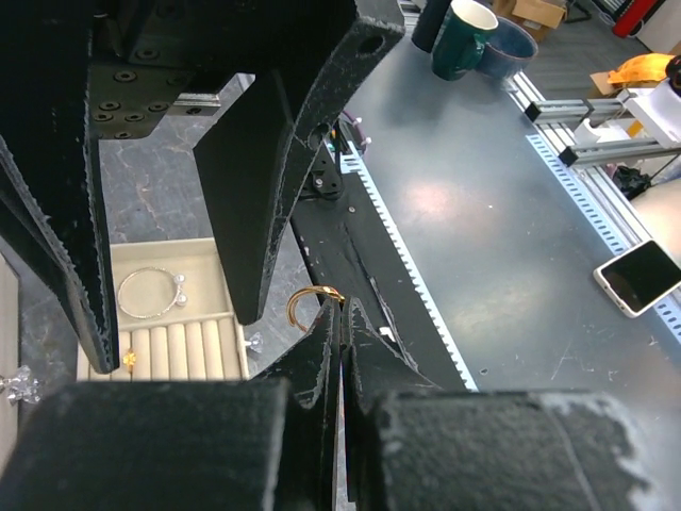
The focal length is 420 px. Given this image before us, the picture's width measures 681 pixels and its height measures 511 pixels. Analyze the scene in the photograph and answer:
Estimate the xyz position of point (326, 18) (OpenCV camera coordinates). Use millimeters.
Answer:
(-5, -63, 110)

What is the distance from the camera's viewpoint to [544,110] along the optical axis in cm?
75.5

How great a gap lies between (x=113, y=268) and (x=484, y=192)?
0.499 metres

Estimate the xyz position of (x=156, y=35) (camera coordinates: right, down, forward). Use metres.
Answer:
(-0.048, -0.056, 0.105)

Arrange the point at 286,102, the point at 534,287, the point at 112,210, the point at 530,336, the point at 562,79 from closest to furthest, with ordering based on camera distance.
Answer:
the point at 286,102 → the point at 112,210 → the point at 530,336 → the point at 534,287 → the point at 562,79

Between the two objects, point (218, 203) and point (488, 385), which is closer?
point (218, 203)

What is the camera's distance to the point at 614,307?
1.876ft

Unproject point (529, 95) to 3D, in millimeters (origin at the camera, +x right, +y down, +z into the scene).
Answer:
(353, -312, 801)

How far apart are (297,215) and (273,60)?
14.99 inches

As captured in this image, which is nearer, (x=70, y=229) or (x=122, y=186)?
(x=70, y=229)

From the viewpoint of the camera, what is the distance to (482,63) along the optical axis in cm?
76.8

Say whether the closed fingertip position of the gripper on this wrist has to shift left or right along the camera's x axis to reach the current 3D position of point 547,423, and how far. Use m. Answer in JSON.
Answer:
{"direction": "right", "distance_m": 0.017}

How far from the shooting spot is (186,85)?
133 mm

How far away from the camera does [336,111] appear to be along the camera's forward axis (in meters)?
0.133

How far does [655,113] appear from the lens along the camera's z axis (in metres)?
0.817

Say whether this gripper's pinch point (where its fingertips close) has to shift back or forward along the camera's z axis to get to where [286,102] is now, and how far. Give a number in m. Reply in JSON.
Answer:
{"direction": "back", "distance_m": 0.021}

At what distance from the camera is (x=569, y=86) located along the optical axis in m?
2.588

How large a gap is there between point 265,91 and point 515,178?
24.03 inches

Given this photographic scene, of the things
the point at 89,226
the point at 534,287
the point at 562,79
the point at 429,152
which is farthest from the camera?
the point at 562,79

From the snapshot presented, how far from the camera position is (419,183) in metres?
0.596

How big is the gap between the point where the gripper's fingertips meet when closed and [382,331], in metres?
0.316

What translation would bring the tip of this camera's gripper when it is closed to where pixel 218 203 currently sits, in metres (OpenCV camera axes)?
(-0.049, -0.040, 0.017)

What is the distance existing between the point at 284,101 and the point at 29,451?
0.115 m

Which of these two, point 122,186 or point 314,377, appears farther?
point 122,186

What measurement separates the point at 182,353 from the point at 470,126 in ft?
1.887

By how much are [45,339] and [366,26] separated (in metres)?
0.397

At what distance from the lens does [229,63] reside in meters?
0.127
